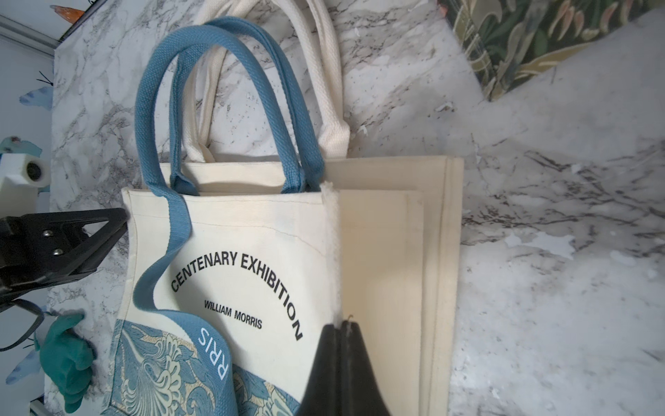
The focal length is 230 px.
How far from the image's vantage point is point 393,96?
0.590 feet

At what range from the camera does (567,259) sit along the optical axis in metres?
0.135

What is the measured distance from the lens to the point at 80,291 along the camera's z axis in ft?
1.347

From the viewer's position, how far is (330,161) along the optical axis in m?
0.184

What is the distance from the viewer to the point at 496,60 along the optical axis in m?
0.143

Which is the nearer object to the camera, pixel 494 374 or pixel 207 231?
pixel 494 374

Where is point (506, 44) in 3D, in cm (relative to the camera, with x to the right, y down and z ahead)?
(9.8, -8.6, 13.2)

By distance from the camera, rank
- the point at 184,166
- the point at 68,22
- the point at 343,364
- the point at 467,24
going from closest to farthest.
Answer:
the point at 343,364 → the point at 467,24 → the point at 184,166 → the point at 68,22

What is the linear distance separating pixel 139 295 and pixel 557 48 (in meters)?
0.382

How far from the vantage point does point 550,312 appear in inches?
5.40

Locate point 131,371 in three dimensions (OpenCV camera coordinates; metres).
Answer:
(-0.241, 0.182, 0.275)

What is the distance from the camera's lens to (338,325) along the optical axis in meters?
0.096

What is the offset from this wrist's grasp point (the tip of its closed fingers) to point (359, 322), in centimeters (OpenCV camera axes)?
(1.7, 2.4, 6.6)

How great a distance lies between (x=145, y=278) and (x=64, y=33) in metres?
0.604

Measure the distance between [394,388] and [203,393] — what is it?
0.194 m

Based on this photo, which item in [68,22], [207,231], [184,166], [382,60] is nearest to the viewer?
[382,60]

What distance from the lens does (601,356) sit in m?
0.127

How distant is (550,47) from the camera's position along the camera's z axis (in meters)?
0.127

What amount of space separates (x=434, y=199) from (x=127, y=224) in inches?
14.16

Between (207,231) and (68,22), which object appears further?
(68,22)

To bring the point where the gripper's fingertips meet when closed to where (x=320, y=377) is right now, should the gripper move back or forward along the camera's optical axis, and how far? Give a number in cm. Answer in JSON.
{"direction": "back", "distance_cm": 2.9}

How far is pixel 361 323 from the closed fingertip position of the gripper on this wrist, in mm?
72

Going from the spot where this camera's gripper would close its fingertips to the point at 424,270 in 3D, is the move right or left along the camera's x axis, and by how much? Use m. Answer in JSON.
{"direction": "right", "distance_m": 0.059}

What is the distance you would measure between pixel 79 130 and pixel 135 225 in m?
0.311

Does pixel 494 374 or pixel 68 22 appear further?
pixel 68 22

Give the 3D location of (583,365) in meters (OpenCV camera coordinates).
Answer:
(0.140, 0.083, 0.130)

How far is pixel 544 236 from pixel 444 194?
61 mm
